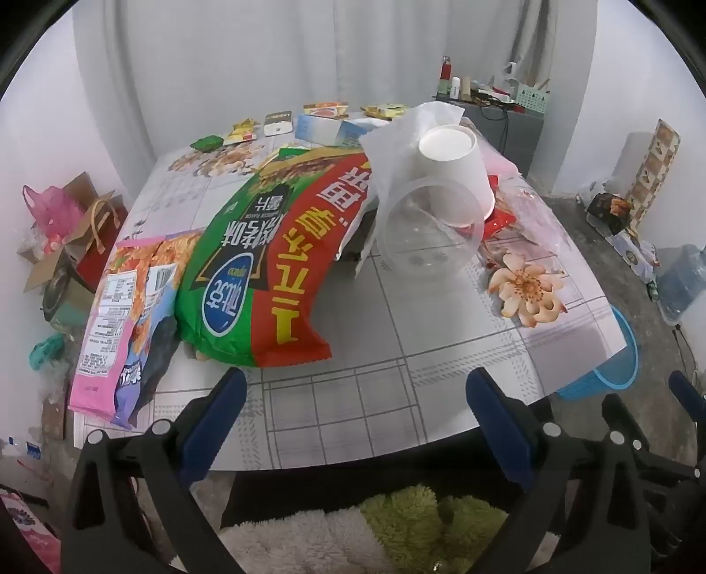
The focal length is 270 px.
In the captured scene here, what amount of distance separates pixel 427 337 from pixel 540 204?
0.23 metres

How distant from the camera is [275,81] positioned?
0.74 meters

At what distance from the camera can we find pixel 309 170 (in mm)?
176

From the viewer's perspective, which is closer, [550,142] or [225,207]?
[225,207]

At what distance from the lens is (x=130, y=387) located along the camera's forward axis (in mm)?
154

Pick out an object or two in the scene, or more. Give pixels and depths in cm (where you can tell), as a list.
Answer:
- white paper cup (459, 172): 19.9 cm
- clear plastic cup (424, 230)
- big green-and-red chip bag (265, 256): 13.9 cm
- pink snack bag (119, 318)
- table (375, 353): 18.8 cm
- white tissue (393, 146): 16.2 cm

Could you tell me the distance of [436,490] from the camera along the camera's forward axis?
0.14 metres

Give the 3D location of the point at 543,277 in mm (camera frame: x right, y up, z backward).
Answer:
(188, 20, -221)

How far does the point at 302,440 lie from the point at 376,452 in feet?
0.15

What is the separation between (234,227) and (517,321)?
23.6 cm

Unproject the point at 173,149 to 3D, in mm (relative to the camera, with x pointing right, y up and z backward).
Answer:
(-763, 628, -834)

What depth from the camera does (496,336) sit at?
190 millimetres

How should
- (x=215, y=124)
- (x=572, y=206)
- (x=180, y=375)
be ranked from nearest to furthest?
1. (x=180, y=375)
2. (x=215, y=124)
3. (x=572, y=206)

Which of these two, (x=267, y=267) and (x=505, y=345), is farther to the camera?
(x=505, y=345)

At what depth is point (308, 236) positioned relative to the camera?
13.9cm

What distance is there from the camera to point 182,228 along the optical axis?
0.28 m

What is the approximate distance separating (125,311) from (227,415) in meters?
0.23

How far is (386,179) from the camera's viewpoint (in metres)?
0.16
